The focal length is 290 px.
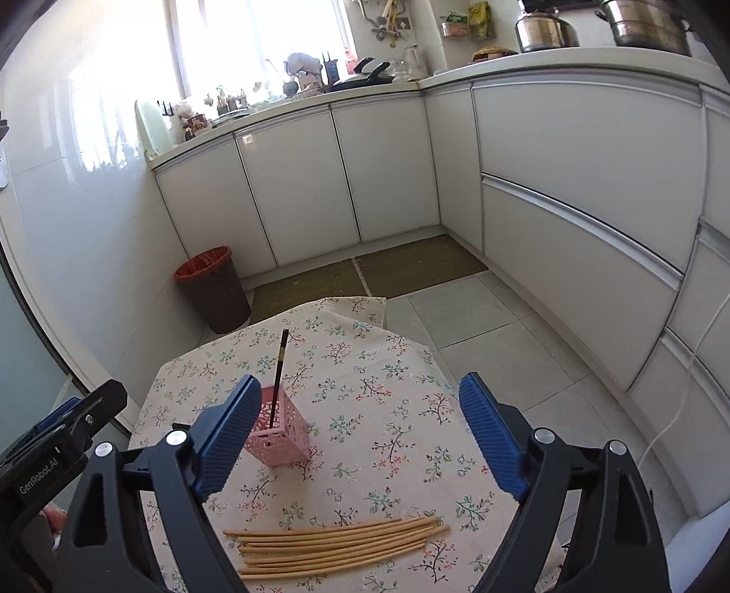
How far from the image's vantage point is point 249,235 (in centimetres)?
118.9

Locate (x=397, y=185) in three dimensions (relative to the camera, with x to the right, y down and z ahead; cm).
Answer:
(14.6, -49.4, 121.4)

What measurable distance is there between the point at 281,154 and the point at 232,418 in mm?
1171

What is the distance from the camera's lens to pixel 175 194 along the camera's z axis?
0.993m

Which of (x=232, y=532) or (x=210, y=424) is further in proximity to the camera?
(x=232, y=532)

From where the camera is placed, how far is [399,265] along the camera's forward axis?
126.4 cm

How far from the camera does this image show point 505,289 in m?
0.982

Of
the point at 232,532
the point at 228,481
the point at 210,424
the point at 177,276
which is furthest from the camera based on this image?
the point at 177,276

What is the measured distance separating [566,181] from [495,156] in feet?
0.970

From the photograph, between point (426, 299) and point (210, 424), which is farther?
point (426, 299)

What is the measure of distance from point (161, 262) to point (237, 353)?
0.689 m

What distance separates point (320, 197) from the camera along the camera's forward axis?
3.857 feet

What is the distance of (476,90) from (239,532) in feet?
3.777

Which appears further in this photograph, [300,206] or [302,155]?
[300,206]

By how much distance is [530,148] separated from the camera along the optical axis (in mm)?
581

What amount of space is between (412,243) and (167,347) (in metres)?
1.177

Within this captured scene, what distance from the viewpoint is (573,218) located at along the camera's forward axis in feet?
1.733

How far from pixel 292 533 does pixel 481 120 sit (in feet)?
3.503

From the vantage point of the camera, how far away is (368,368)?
475mm

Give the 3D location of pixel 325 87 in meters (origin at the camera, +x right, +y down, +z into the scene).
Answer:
(-0.207, -1.120, 1.232)

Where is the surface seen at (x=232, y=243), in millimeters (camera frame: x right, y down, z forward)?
(-594, -243, 1188)

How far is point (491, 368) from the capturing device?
72.0 centimetres

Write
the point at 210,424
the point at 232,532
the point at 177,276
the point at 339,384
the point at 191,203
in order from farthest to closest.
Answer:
the point at 191,203 → the point at 177,276 → the point at 339,384 → the point at 232,532 → the point at 210,424
